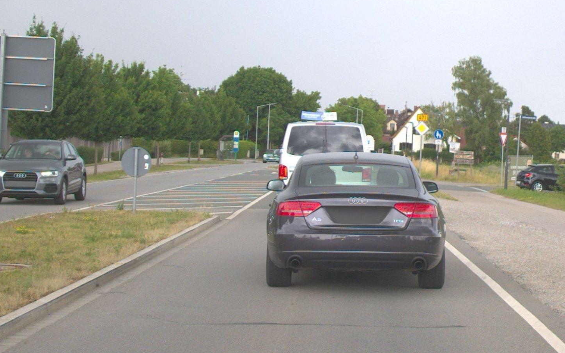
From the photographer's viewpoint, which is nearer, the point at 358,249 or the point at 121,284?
the point at 358,249

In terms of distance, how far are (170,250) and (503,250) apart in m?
5.58

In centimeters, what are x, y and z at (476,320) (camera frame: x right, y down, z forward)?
(167, 123, 1149)

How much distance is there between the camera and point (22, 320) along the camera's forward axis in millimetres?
10366

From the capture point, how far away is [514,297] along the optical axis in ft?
43.5

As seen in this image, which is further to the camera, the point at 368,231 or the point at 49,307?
the point at 368,231

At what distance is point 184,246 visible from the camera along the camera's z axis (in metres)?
19.3

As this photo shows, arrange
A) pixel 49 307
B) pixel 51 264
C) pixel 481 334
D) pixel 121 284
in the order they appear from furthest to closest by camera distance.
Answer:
pixel 51 264 → pixel 121 284 → pixel 49 307 → pixel 481 334

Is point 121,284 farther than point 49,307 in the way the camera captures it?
Yes

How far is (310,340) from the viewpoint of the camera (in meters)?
10.2

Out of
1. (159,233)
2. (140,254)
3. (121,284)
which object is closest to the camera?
(121,284)

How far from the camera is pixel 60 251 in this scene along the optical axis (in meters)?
17.1

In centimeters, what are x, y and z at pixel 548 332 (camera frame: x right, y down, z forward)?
(216, 126, 1084)

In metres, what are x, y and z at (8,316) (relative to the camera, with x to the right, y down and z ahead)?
(-2.19, 1.11, 10.75)

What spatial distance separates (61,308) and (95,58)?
176 ft

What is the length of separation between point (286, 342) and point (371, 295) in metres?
3.27

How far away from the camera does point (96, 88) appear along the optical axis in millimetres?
63465

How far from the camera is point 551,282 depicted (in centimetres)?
1582

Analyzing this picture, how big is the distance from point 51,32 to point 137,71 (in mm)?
13038

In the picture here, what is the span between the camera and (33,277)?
532 inches

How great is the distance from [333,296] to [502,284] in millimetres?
2344

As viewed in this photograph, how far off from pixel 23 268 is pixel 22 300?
11.5ft

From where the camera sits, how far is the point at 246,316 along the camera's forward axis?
11561mm
